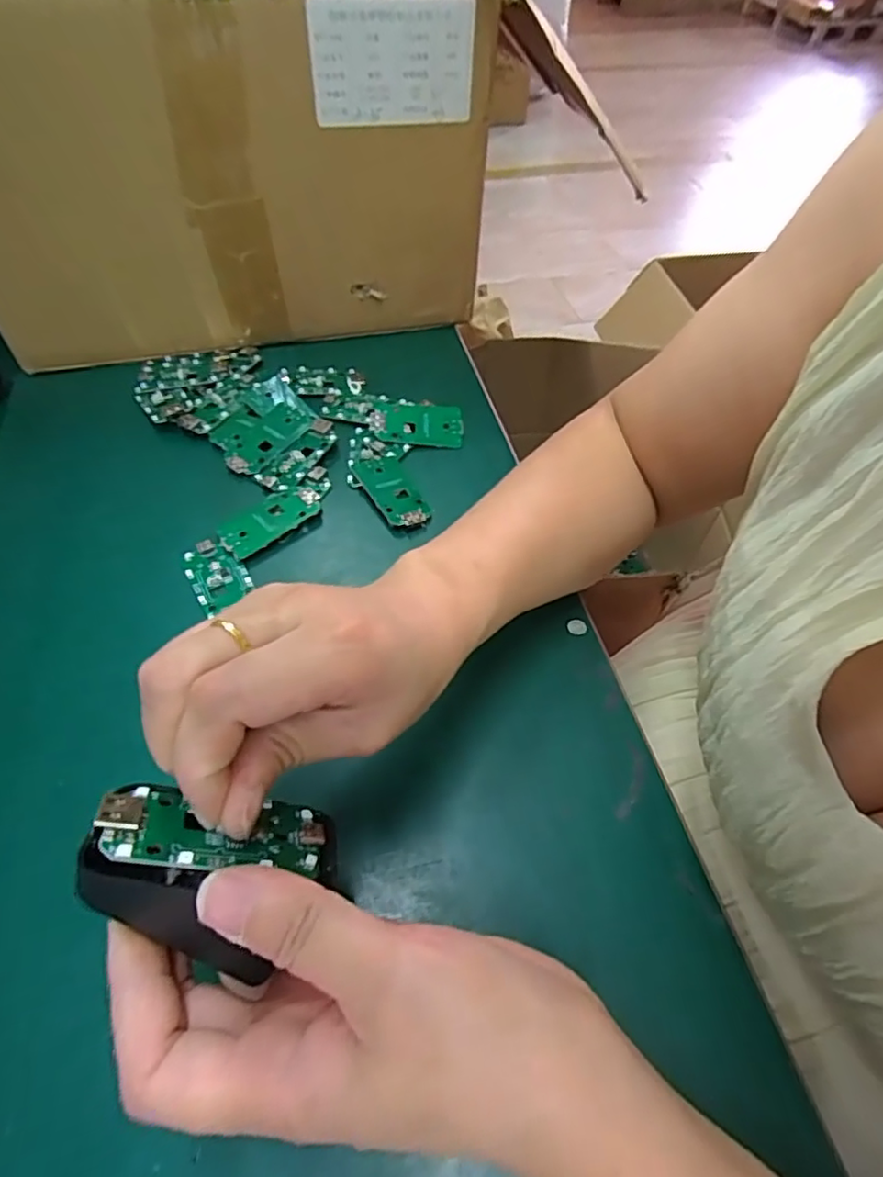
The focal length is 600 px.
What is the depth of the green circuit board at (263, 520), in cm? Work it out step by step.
Edges: (225, 548), (317, 493)
Physical span ≈ 6.6 cm
Span in pixels = √((317 − 225)² + (548 − 493)²) = 107 px
Distance from the camera = focal length × physical span ÷ span in pixels = 600 × 6.6 ÷ 107 = 37.0 cm
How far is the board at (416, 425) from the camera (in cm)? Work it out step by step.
Edges: (368, 420), (463, 428)
Physical span ≈ 6.7 cm
Span in pixels = √((463 − 368)² + (428 − 420)²) = 95 px
Distance from the camera = focal length × physical span ÷ span in pixels = 600 × 6.7 ÷ 95 = 42.3 cm
